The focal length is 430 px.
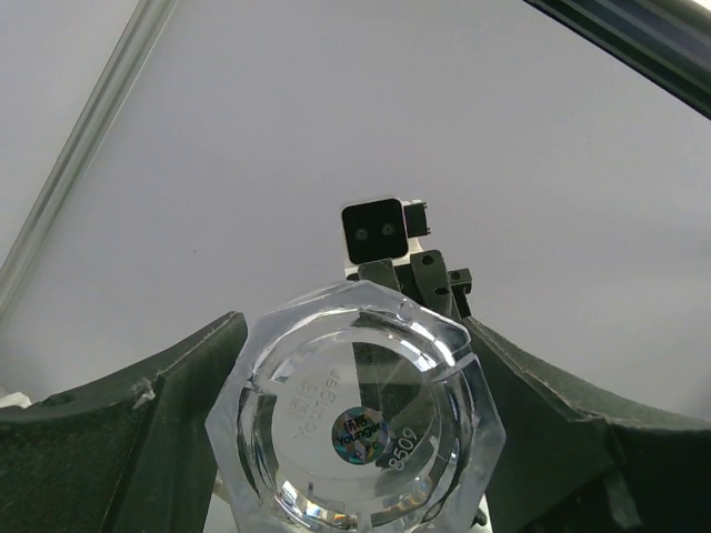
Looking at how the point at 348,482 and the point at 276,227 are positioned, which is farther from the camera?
the point at 276,227

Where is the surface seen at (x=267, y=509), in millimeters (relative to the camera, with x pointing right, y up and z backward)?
(-21, -55, -99)

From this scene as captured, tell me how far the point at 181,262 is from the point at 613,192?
2.130 ft

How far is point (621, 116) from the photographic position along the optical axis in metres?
0.566

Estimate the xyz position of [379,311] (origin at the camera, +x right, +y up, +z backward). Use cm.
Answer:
(0.5, -1.0, -10.9)

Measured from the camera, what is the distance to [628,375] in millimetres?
599

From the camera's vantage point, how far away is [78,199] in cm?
71.6

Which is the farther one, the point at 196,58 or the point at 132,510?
the point at 196,58

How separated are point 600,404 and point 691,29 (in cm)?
62.0

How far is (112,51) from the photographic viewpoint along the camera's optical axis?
656 millimetres

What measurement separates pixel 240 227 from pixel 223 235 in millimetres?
32

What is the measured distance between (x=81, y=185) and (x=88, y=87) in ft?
0.520

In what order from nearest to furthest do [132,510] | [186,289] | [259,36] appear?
[132,510]
[259,36]
[186,289]

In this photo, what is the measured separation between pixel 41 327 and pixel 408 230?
2.485 feet

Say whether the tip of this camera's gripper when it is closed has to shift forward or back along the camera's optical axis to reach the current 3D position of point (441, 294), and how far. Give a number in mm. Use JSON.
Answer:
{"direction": "forward", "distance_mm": 91}

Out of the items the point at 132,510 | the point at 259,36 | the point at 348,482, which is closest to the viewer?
the point at 132,510

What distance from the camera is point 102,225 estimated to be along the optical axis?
0.714m

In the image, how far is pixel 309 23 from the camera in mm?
626

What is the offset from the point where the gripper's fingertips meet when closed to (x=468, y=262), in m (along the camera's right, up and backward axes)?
(0.162, 0.033, -0.472)

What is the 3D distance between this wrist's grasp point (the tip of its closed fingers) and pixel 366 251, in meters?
0.150

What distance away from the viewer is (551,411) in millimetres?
76

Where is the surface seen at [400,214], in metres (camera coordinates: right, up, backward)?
(0.029, 0.039, -0.292)

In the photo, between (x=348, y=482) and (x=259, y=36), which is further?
(x=259, y=36)

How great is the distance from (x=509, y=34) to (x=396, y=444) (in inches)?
24.85

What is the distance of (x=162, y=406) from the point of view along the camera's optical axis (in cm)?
8.7

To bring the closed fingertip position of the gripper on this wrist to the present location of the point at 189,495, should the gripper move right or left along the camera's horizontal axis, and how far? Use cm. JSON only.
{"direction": "left", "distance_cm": 3.6}

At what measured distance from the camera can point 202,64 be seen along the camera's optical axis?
0.660 meters
